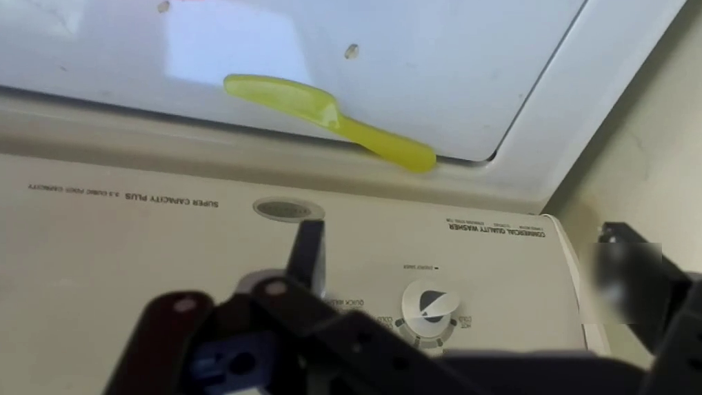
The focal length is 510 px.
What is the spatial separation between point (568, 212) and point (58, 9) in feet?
1.589

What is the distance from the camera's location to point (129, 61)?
287 millimetres

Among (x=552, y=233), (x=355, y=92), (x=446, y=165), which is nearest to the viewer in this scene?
(x=355, y=92)

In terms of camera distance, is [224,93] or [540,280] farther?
[540,280]

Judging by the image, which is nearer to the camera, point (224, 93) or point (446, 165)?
point (224, 93)

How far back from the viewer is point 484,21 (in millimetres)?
333

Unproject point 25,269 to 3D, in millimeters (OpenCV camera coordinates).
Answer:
(-162, 36, 258)

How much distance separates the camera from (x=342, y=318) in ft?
0.319

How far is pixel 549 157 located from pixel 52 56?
0.376 meters

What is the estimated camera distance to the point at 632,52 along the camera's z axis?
1.280 ft

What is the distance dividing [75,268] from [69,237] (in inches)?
0.67

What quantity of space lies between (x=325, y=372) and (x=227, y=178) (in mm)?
278

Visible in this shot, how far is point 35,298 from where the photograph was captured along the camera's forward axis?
25.5 centimetres

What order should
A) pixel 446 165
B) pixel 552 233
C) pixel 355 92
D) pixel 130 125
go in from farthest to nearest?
pixel 552 233
pixel 446 165
pixel 355 92
pixel 130 125

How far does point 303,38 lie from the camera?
30.4 centimetres

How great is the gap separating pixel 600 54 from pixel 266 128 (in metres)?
0.261

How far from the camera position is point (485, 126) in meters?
0.397

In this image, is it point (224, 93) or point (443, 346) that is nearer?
point (224, 93)

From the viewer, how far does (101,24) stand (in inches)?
10.64

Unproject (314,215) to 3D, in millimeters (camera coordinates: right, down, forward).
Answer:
(-24, 12, 342)

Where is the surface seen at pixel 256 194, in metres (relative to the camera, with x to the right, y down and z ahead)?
(-0.061, -0.002, 0.330)

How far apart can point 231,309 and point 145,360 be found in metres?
0.026

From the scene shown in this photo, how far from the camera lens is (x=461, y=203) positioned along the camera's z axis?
43.9 cm
